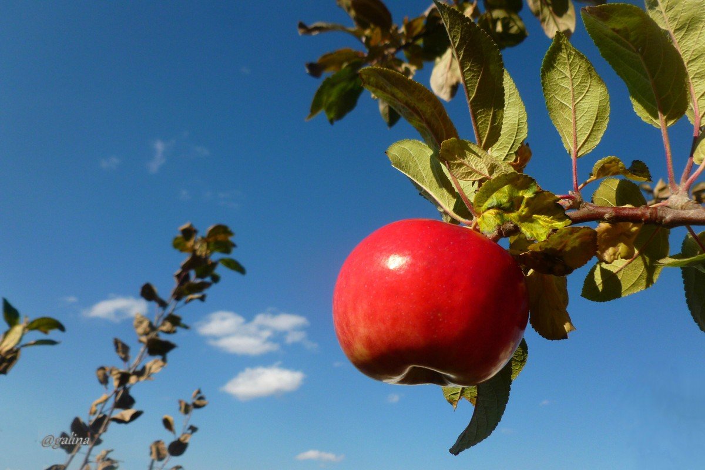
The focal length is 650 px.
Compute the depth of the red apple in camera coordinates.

Roughly 24.7cm from the viewpoint.

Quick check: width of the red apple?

7.6cm

